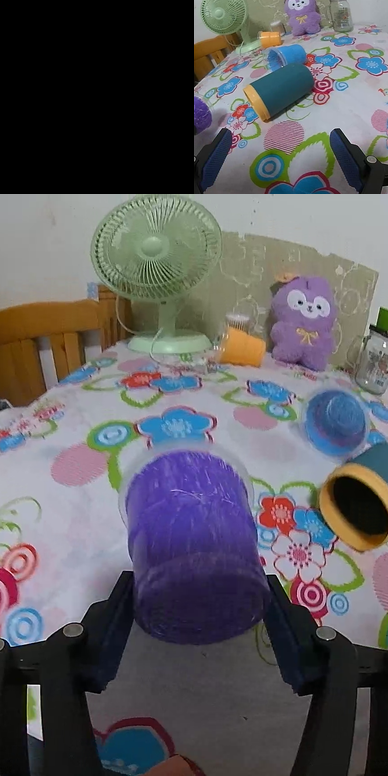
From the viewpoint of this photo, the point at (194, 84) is 92.9 cm away.
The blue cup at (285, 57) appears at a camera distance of 27.2 cm.
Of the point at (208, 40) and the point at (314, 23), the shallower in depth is the point at (314, 23).
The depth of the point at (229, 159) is 18.0 cm.
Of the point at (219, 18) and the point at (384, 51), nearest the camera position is the point at (384, 51).
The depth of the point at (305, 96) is 24.7 cm.
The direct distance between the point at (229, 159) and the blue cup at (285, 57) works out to 21.0 cm.
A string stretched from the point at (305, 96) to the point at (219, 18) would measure 47.6 cm.
